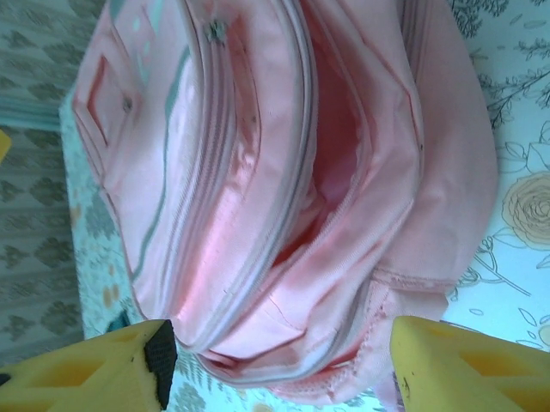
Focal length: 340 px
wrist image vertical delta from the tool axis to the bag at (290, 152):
3cm up
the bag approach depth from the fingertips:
7cm
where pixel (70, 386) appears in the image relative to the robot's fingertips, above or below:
below
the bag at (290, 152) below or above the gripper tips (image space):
above
